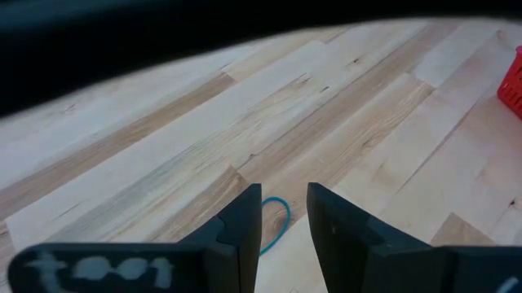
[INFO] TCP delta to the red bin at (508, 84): 27.5 cm right; 2.3 cm up; 21.7 cm forward
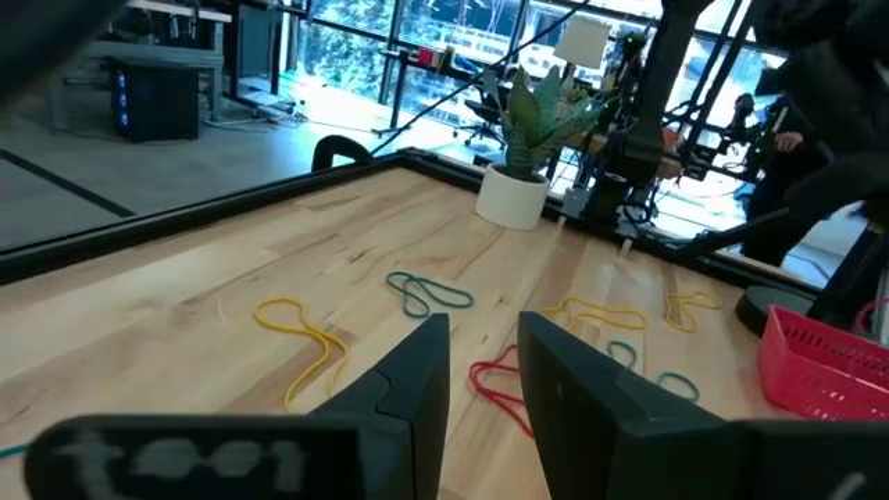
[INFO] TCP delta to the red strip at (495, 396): 2.5 cm right; 15.9 cm down; 18.4 cm forward
